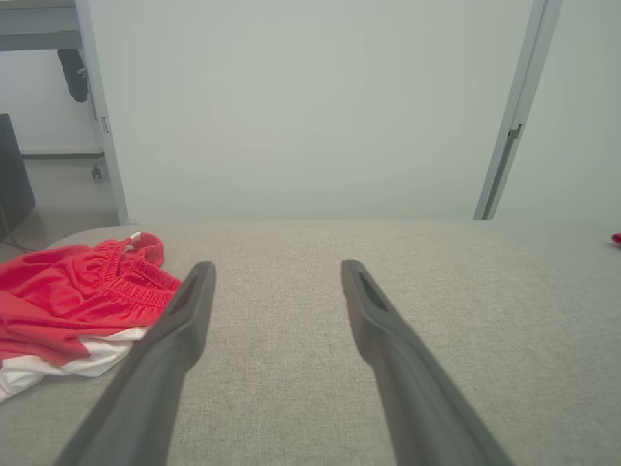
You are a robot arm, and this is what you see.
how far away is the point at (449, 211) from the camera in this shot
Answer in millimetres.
916 millimetres.
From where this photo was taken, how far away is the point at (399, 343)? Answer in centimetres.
7.5 centimetres.
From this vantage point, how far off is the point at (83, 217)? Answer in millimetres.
1594 millimetres.
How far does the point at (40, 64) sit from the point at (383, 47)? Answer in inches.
101.1 inches.
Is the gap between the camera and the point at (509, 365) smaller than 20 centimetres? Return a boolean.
False
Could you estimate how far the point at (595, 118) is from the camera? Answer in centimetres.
84.9 centimetres.
